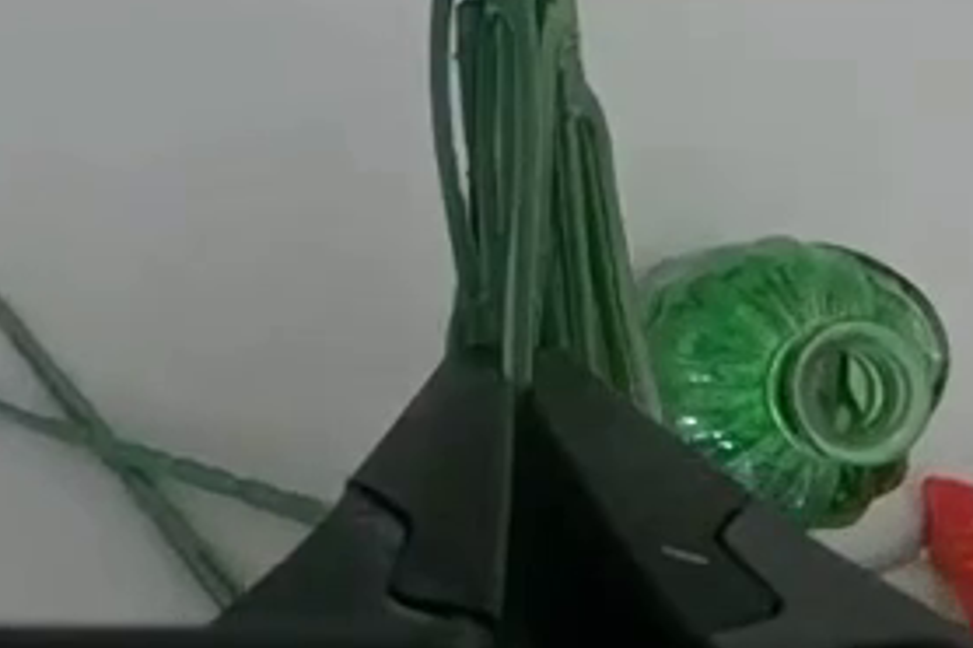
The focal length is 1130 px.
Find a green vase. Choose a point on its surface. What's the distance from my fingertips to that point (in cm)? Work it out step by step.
Where the fingertips would meet: pixel (524, 384), depth: about 10.9 cm
Green vase: pixel (796, 331), depth: about 22.1 cm
Ahead = object depth - fingertip depth = 22.1 - 10.9 = 11.2 cm
Right of the fingertips: about 6.4 cm
Down from the fingertips: about 0.9 cm
Total distance = sqrt(ahead^2 + right^2 + down^2) = sqrt(11.2^2 + 6.4^2 + 0.9^2) = 12.9 cm
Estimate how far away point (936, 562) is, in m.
0.272
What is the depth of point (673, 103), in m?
0.284
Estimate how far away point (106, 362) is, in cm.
26.8
